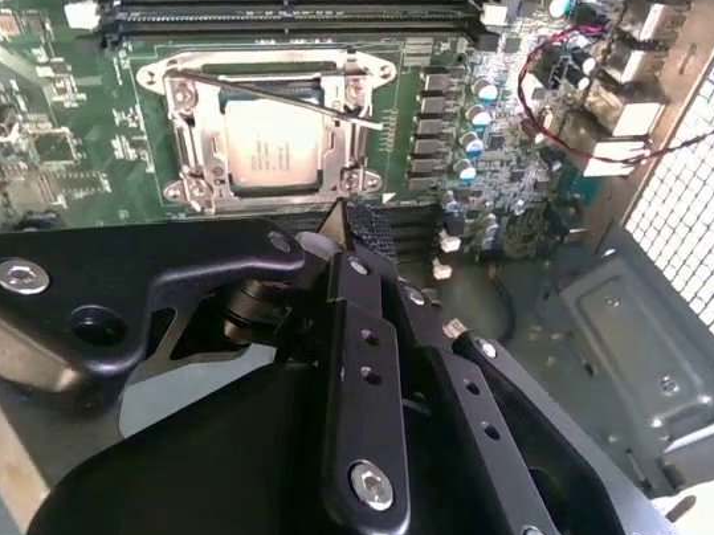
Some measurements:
| depth of the cpu at (273, 147) | 222 mm |
| the thin locking lever at (297, 103) camera depth | 209 mm |
| estimated depth of the surface at (696, 298) | 217 mm |
| viewer distance to the surface at (304, 433) | 75 mm |
| the surface at (427, 333) camera depth | 112 mm |
| camera-to-surface at (35, 358) distance | 62 mm |
| measured depth of the surface at (354, 317) | 96 mm |
